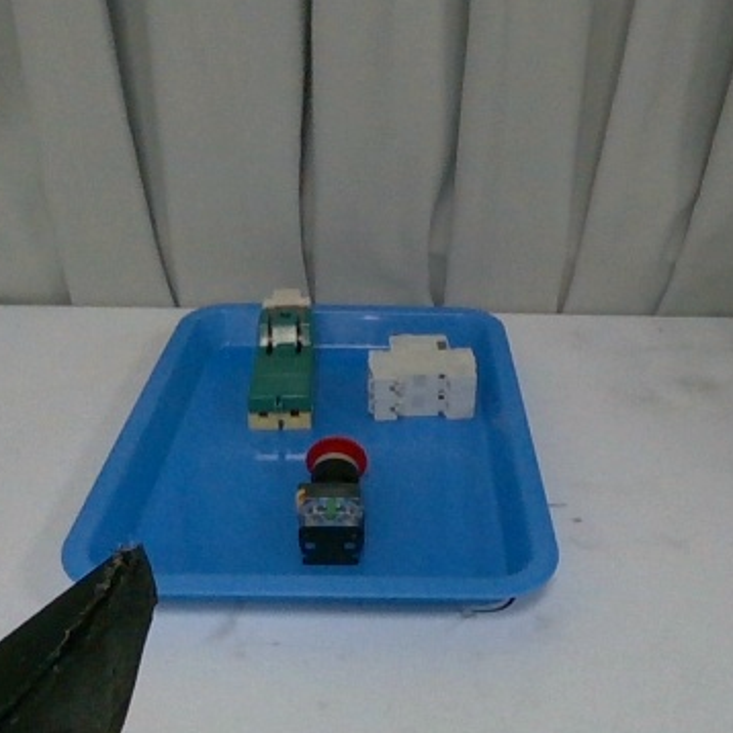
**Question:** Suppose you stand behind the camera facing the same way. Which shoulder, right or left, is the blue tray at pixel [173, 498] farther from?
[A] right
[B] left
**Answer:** [A] right

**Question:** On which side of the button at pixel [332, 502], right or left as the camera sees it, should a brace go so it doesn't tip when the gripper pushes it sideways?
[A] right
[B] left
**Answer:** [B] left

